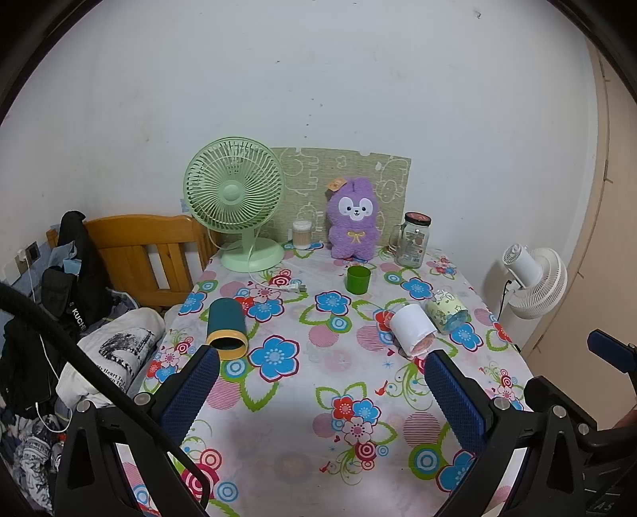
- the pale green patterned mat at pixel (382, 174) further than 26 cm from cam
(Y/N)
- Y.
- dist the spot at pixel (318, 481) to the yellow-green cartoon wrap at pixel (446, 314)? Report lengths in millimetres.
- Roughly 350 mm in a straight line.
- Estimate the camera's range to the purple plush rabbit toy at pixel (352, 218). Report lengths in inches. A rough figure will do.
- The camera is 24 in from the purple plush rabbit toy at pixel (352, 218).
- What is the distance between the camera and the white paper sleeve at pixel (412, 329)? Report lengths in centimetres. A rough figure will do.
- The depth is 37 cm.
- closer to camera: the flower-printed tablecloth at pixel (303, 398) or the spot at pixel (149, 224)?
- The flower-printed tablecloth at pixel (303, 398), it seems.
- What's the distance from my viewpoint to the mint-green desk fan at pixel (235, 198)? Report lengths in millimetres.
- About 452 mm from the camera.
